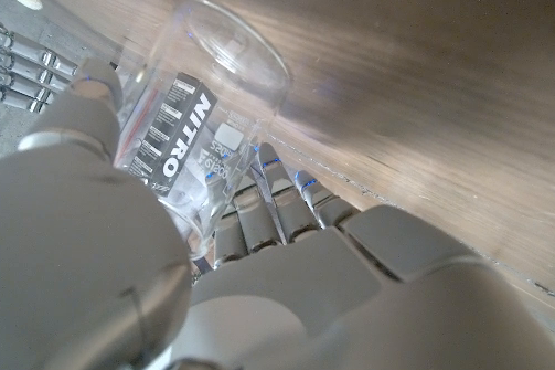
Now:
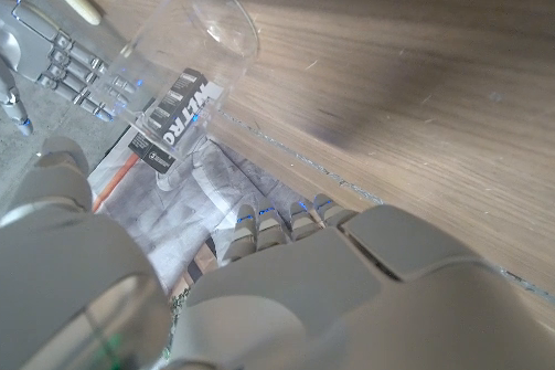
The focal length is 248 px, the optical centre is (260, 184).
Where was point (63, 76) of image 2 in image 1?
[9, 82]
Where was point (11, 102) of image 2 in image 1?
out of view
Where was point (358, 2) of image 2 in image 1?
[520, 137]
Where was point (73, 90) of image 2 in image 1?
[26, 96]
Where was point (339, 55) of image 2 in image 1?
[438, 148]
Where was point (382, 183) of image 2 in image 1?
[419, 209]
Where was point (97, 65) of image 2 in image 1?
[51, 61]
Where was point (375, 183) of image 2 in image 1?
[410, 206]
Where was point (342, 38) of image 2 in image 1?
[459, 144]
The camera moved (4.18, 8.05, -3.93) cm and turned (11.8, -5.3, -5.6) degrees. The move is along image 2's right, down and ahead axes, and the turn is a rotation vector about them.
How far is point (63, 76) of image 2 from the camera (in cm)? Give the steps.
Same point in image 1: (9, 82)
Lens distortion: small, but non-square pixels can throw off triangulation
Estimated depth ≈ 38.9 cm
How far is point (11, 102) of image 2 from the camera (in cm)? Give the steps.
Same point in image 1: out of view, so can't triangulate
Estimated depth ≈ 35.9 cm
